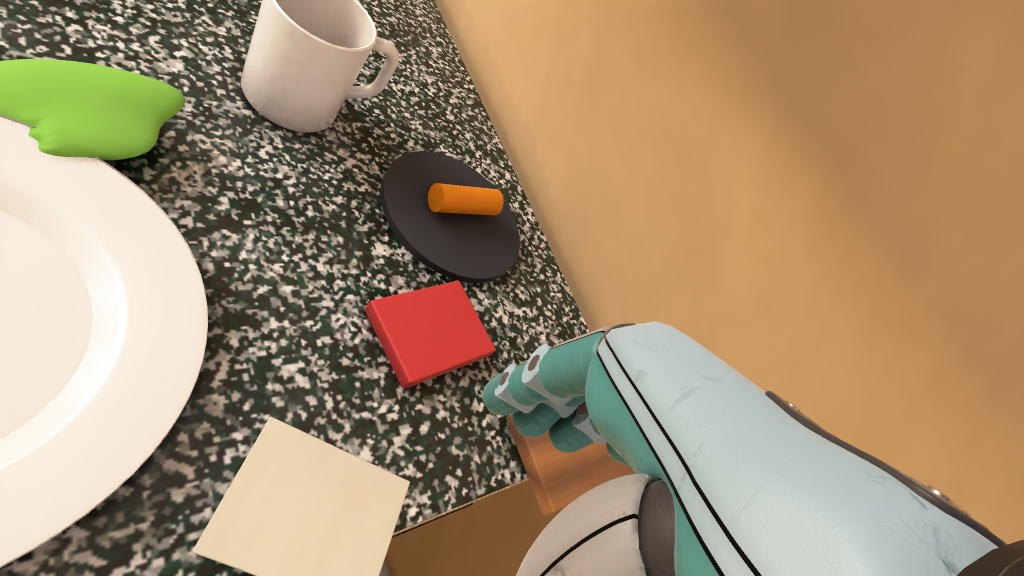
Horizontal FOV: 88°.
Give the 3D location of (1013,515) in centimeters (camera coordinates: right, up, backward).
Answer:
(37.2, -16.9, -39.3)

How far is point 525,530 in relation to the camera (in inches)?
31.11

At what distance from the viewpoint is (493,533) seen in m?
0.846

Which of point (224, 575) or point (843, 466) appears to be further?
point (224, 575)

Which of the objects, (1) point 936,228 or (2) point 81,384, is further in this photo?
(1) point 936,228

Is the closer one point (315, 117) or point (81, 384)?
point (81, 384)

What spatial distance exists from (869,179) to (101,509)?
0.574 m

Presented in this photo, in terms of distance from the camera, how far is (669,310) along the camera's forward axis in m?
0.595

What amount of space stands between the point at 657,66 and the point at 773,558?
60.7cm

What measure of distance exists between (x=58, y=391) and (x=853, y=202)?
0.573 m

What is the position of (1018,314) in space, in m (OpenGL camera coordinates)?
(0.369, -0.019, -0.386)

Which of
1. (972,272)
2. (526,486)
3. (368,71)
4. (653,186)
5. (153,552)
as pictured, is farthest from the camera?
(526,486)

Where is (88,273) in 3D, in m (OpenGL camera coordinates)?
(-0.241, 0.008, -0.301)

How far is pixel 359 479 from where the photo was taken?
33.6cm

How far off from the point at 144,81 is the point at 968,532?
17.72 inches

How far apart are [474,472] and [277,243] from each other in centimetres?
22.2

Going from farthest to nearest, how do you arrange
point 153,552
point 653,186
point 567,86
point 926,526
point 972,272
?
point 567,86 → point 653,186 → point 972,272 → point 153,552 → point 926,526

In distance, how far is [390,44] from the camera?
1.500 ft

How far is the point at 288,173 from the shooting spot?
0.429 metres

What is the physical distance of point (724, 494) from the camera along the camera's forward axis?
0.079 m

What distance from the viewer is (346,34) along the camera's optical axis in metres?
0.456

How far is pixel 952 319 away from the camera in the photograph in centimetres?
41.4
